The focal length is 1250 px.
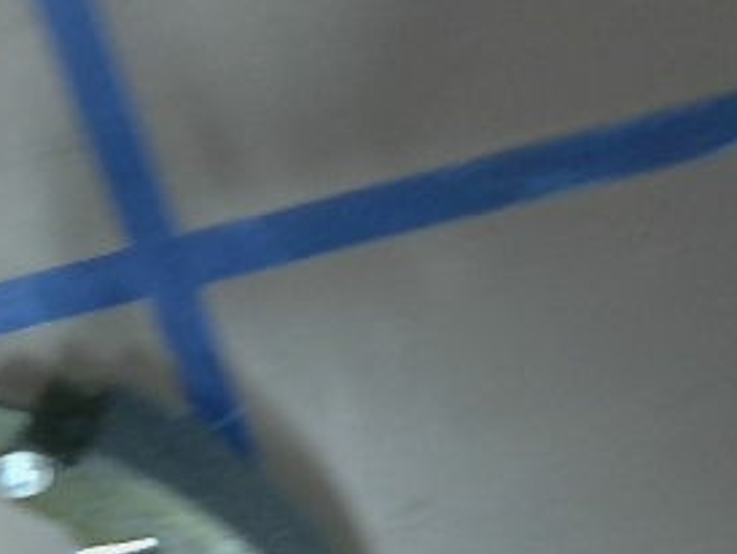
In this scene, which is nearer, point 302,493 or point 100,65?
point 100,65

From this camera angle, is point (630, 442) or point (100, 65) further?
point (630, 442)

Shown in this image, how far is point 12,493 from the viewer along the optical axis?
213 mm

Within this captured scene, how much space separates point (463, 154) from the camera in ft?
0.669

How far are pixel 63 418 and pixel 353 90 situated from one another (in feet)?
0.243

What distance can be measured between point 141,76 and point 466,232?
0.058 metres

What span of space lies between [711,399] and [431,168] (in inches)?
2.46

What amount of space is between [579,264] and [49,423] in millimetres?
93

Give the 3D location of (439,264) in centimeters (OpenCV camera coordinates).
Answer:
(1.1, -0.2, 20.8)

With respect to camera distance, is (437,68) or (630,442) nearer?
(437,68)

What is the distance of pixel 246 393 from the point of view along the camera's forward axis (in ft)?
0.699

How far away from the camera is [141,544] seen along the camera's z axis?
0.210 meters

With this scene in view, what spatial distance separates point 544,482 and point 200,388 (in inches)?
2.42

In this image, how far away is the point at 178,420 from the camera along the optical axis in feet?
0.700

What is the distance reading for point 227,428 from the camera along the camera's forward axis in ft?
0.705

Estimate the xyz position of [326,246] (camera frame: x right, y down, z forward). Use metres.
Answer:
(-0.007, -0.005, 0.206)

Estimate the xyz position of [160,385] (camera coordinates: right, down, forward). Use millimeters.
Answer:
(-36, 19, 212)

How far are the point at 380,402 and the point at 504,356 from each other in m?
0.022

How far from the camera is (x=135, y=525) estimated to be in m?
0.208

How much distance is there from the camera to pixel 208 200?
0.667ft

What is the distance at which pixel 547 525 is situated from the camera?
223mm
